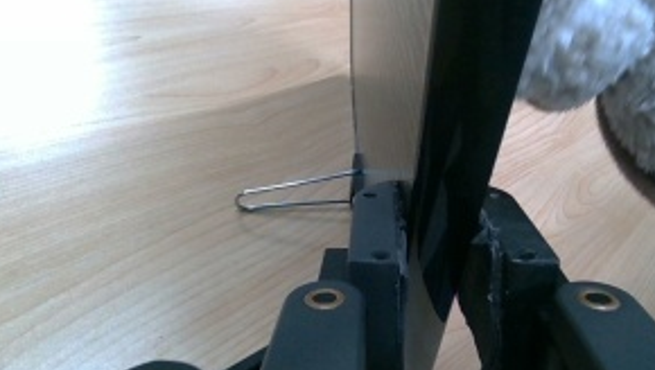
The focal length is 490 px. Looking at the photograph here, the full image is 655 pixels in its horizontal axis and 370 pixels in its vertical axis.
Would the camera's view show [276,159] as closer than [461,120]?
No

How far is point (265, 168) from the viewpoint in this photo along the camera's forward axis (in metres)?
0.31

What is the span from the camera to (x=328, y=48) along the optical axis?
1.403 feet

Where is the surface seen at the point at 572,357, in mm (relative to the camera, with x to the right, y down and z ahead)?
(34, 24, 62)

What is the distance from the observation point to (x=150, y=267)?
0.25 meters

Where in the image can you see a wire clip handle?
(292, 188)

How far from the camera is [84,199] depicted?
262 mm

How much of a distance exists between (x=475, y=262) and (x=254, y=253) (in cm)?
19.9

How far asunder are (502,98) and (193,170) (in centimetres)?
25.2

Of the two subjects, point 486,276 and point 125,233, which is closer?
point 486,276

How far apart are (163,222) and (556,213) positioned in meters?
0.28

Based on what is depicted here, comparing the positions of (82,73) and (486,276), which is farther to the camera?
(82,73)

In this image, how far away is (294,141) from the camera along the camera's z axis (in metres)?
0.34

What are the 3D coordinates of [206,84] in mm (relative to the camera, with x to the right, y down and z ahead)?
(-81, -68, 350)

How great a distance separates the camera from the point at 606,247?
358 mm

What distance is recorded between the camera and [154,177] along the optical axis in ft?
0.93

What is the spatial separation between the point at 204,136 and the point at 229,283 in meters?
0.10

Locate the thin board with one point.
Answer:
[394, 82]

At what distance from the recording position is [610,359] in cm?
5.6
